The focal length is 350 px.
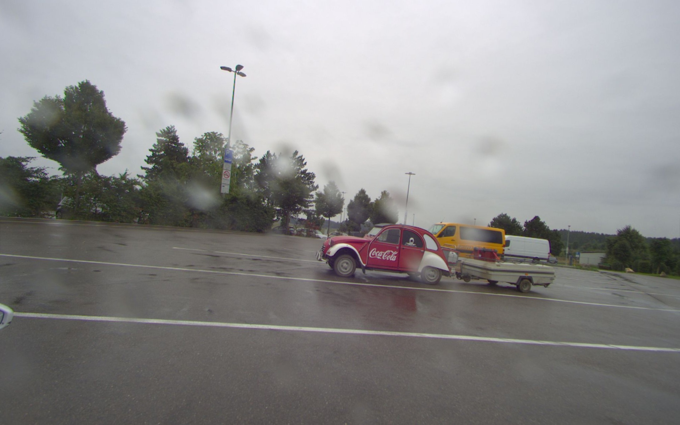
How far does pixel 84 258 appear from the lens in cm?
743

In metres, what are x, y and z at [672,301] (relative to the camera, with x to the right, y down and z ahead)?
(11.56, 2.67, 12.22)

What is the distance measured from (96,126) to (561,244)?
8610 cm

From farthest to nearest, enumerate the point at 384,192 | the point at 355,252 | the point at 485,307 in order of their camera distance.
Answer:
the point at 384,192 → the point at 355,252 → the point at 485,307

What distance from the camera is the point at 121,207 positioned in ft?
57.4

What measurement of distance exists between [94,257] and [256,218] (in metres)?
17.2

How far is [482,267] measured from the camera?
10164 mm

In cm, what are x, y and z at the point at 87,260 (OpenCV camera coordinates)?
(-526, 77, 724)

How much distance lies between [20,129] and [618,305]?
2318 cm

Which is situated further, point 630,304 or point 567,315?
point 630,304

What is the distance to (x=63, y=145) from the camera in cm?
1517

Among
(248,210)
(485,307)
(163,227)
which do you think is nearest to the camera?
(485,307)

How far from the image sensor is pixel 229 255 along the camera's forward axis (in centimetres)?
1060

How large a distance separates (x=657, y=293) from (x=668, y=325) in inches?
363

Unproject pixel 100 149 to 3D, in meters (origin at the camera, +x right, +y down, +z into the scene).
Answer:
(-11.10, -3.20, 16.09)

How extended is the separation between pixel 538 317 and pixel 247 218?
2026cm

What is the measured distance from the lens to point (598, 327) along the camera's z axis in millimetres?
6718

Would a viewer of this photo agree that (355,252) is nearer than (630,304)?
Yes

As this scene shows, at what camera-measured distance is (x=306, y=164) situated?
175 ft

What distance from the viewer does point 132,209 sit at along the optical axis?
17.9m

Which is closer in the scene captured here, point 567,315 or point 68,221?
point 567,315

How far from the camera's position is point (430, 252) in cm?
955

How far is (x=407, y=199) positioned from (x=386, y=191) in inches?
260
